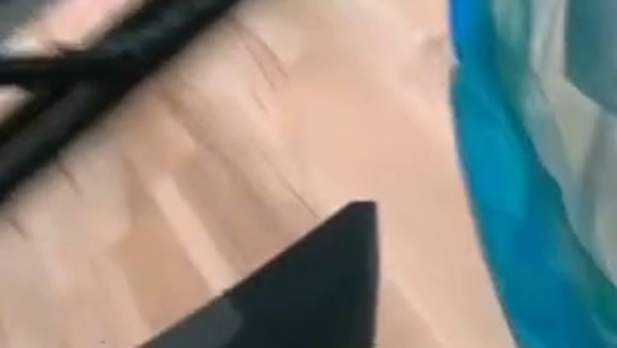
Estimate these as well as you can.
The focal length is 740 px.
Which sits in front relative to the camera, the spot at pixel (190, 307) or the spot at pixel (222, 24)? Format: JSON Answer: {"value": "spot at pixel (190, 307)"}
Which sits in front relative to the camera, the spot at pixel (405, 165) or the spot at pixel (321, 8)? Format: JSON Answer: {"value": "spot at pixel (405, 165)"}
Please tell me the depth of the spot at pixel (346, 33) as seen from the camera. Give it in mm. Format: JSON Answer: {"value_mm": 546}
